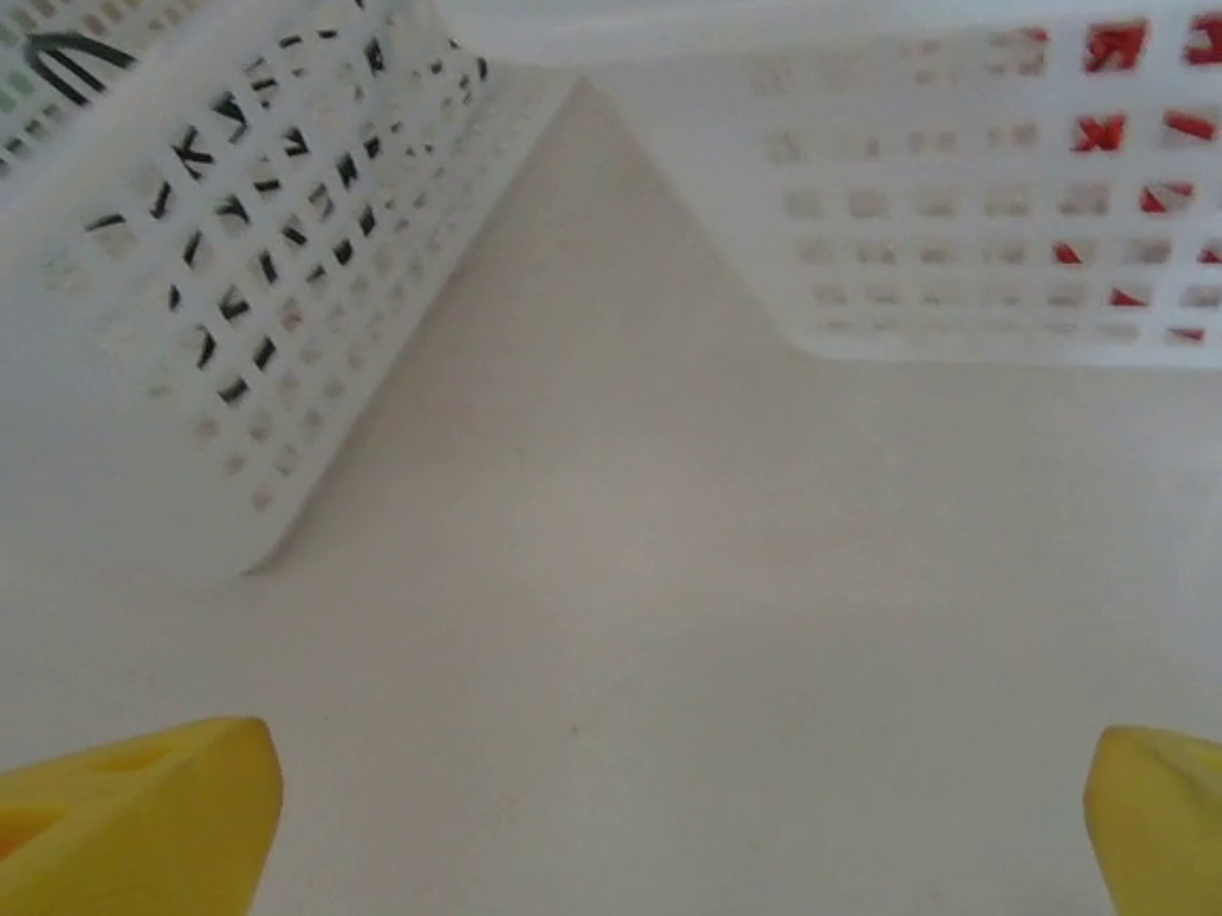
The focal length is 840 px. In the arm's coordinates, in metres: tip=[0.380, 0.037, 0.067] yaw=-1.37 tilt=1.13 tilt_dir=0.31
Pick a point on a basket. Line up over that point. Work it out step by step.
Basket: pixel (256, 156)
Going straight down, the gripper lands at: (762, 869)
Gap right in the picture ≈ -0.078 m
Gap up in the picture ≈ 0.112 m
Picture right, in the arm's axes = (cos(yaw), sin(yaw)) = (cos(-1.37), sin(-1.37)) = (0.199, -0.980)
Picture up, in the arm's axes = (-sin(yaw), cos(yaw)) = (0.980, 0.199)
Move = gap right × picture right + gap up × picture up = -0.078 × (0.199, -0.980) + 0.112 × (0.980, 0.199) = (0.094, 0.099) m
New position = tip + move = (0.380, 0.037) + (0.094, 0.099) = (0.474, 0.136) m
Distance to move = √(0.094² + 0.099²) = 0.137 m
Already lined up (within 0.02 m)? 0.137 ≥ 0.02, so no
